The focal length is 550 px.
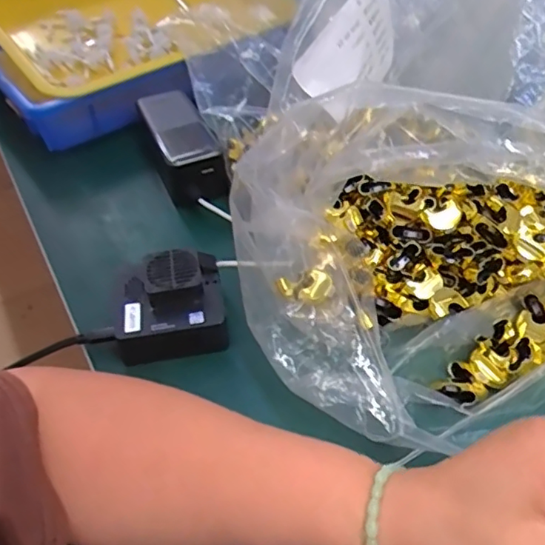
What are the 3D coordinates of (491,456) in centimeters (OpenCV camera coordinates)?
(8.9, 7.4, 22.2)

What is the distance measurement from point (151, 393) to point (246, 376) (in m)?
0.124

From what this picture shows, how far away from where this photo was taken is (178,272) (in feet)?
1.296

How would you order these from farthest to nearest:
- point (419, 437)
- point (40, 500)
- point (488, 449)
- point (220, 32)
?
point (220, 32)
point (419, 437)
point (40, 500)
point (488, 449)

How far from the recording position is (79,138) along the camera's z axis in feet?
2.002

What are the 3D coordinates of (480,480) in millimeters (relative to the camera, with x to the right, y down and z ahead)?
(83, 83, 219)

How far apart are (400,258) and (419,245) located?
0.017 m

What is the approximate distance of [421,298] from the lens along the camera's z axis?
15.43 inches

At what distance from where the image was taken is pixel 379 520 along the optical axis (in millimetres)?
236

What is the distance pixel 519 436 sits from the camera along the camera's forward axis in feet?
0.727

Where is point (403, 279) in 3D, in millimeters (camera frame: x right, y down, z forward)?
(97, 5, 406)

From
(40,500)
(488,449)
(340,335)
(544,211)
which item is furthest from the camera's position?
(544,211)

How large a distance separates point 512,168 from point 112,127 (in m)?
0.461

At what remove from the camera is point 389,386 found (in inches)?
12.95

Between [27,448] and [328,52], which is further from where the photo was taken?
[328,52]

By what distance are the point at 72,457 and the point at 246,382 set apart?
0.165m

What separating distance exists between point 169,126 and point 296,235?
19.6 cm

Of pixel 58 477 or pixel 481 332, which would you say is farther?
pixel 481 332

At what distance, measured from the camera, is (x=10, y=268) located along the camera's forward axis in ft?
4.753

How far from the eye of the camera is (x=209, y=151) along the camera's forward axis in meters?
0.503

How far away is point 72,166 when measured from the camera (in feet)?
1.936

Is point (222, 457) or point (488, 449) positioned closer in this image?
point (488, 449)

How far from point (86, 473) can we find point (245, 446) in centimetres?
8.1
